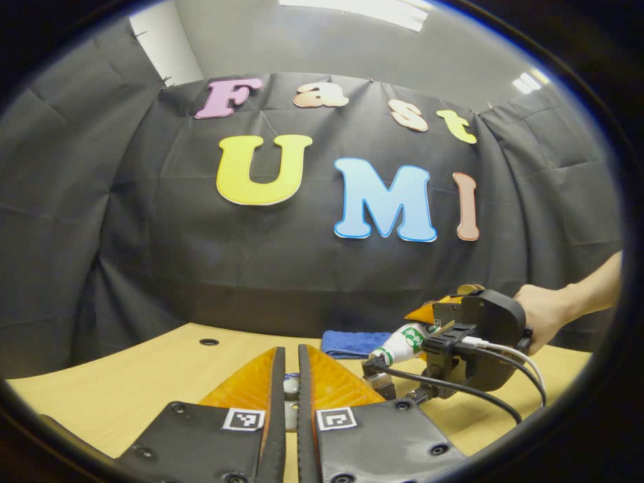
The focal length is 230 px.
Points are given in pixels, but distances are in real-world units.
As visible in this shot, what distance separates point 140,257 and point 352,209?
0.785 metres

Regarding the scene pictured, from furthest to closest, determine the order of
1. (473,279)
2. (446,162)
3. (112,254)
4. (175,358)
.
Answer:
1. (446,162)
2. (473,279)
3. (112,254)
4. (175,358)

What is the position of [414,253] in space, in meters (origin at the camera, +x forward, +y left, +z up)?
(0.752, -0.332, -0.045)

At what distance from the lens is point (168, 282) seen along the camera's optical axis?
2.080 ft

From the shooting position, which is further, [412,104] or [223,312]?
[412,104]

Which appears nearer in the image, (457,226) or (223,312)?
(223,312)

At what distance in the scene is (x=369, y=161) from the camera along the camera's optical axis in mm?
811

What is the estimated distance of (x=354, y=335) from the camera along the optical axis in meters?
0.678

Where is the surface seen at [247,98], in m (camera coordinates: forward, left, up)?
(0.861, 0.336, 0.829)

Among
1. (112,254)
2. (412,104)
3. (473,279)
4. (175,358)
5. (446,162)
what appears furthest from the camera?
(412,104)

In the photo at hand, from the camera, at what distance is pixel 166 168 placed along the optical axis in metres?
0.689

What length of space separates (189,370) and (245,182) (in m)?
0.682

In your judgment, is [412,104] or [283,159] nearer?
[283,159]

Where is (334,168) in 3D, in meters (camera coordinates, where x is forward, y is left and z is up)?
(0.792, -0.054, 0.306)

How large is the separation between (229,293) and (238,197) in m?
0.377

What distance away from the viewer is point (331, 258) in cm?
72.6

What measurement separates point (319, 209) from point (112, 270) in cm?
82.5

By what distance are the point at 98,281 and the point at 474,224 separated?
155.0 cm

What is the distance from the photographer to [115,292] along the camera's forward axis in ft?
1.774

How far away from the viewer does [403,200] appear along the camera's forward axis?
78.4cm

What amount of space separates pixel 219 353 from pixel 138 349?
225 mm

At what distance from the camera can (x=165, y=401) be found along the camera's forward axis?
20.6 cm

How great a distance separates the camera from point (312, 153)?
2.628 ft
